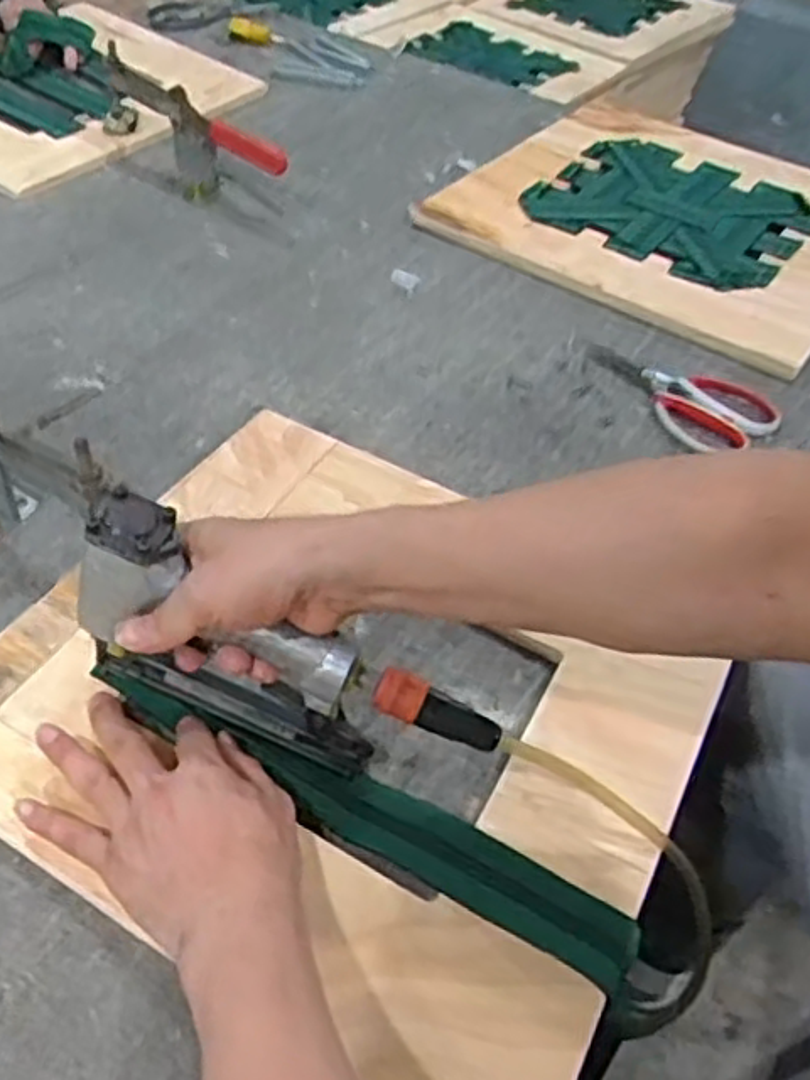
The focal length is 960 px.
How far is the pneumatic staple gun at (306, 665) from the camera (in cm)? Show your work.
Endpoints: (97, 491), (493, 750)
Real size: about 27.7 cm
Size in pixels = sqrt((493 - 97)^2 + (750 - 491)^2) = 473 px
Depth = focal length * real size / size in pixels = 960 * 27.7 / 473 = 56.2 cm
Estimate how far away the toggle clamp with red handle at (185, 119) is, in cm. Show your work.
Endpoints: (105, 55), (287, 170)
Real size: about 24.4 cm
Size in pixels = sqrt((287 - 105)^2 + (170 - 55)^2) = 215 px
Depth = focal length * real size / size in pixels = 960 * 24.4 / 215 = 108.9 cm
